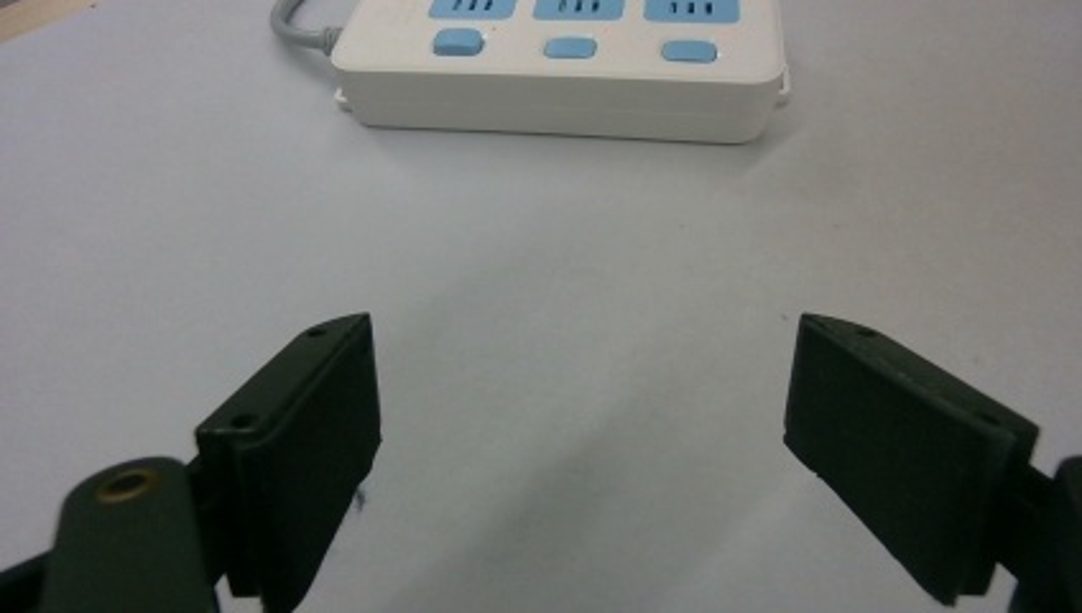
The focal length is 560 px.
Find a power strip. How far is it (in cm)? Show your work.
Location: (562, 77)
Endpoints: (335, 72), (789, 72)
Span in pixels = 789 − 335 = 454 px
Real span ≈ 16.5 cm
Distance from the camera = focal length × real span / span in pixels = 560 × 16.5 / 454 = 20.4 cm
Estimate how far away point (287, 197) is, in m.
0.215
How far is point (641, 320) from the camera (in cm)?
17.8
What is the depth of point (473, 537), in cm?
14.7
